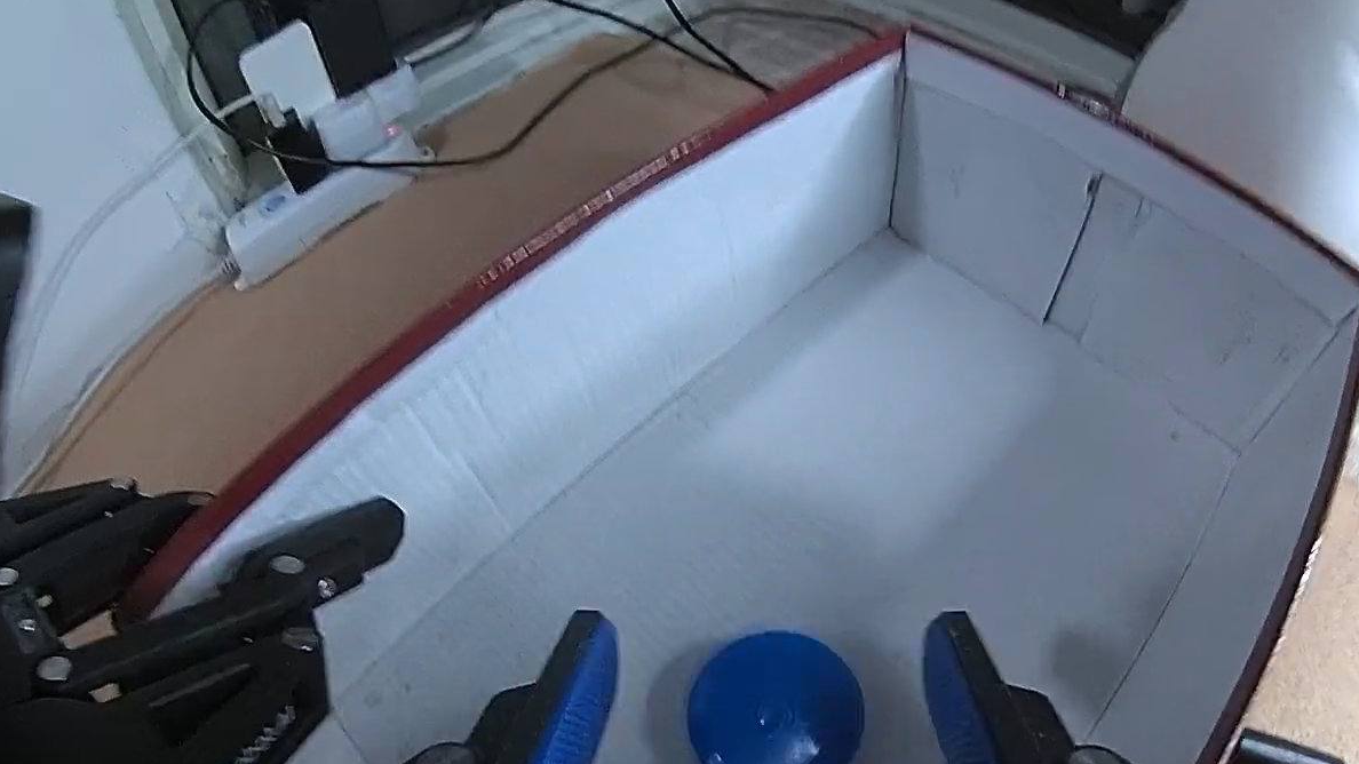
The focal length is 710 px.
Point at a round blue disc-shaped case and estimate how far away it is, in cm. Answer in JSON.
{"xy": [776, 714], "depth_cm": 18.5}
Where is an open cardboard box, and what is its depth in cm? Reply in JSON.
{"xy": [993, 382], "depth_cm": 26.1}
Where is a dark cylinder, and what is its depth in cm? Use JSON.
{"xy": [1284, 757], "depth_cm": 16.5}
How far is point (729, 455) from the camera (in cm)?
24.5
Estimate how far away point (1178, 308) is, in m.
0.223
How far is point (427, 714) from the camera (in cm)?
19.6
